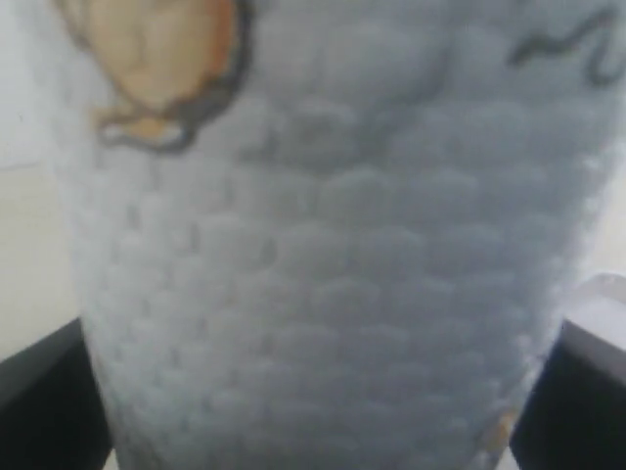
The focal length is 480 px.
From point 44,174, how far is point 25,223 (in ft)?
0.246

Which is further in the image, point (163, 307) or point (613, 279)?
point (613, 279)

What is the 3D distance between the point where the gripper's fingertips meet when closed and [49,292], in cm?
24.7

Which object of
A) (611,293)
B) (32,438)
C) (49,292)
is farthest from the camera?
(611,293)

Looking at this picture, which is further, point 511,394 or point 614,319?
point 614,319

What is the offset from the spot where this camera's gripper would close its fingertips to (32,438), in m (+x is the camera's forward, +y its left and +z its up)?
(-0.060, 0.036, 0.004)

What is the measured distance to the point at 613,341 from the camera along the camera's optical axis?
1.011 ft

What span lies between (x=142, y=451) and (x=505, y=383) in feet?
0.185

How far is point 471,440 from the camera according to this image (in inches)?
2.95

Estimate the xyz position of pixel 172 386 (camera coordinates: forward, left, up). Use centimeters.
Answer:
(6.7, 1.9, -2.4)

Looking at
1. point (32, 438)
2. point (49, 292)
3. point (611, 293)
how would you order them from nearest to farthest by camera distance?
point (32, 438), point (49, 292), point (611, 293)

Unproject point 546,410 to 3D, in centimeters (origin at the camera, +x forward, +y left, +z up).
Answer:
(7.8, -3.8, -3.2)

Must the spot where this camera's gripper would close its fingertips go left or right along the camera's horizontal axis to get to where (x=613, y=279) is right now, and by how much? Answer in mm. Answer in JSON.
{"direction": "right", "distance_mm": 222}

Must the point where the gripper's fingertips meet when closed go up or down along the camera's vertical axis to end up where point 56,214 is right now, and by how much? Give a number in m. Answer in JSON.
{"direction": "up", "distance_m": 0.031}

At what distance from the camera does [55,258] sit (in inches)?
12.99

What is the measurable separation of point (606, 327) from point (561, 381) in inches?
11.56

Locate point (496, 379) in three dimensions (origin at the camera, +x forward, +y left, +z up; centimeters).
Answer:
(7.0, -2.7, -2.4)

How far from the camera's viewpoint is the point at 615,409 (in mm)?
64

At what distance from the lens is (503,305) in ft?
0.204

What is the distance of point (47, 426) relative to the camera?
6.3cm

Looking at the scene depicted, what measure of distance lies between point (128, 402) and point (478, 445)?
55 millimetres

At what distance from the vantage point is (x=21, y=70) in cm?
39.3

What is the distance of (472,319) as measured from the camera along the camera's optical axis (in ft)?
0.205

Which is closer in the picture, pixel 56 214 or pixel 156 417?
pixel 156 417

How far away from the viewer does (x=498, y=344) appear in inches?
2.59

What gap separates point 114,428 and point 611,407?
7.6cm

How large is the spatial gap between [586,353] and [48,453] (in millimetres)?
84
